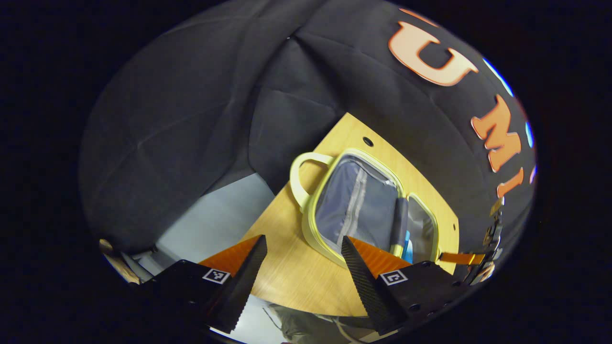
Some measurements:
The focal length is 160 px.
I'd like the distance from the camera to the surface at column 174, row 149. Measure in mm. 391 millimetres
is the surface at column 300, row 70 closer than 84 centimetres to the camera yes
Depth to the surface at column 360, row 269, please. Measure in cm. 8.6 centimetres
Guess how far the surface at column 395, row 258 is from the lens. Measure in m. 0.086 metres
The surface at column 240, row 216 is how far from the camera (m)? 0.920 metres
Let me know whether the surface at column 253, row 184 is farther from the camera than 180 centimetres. no
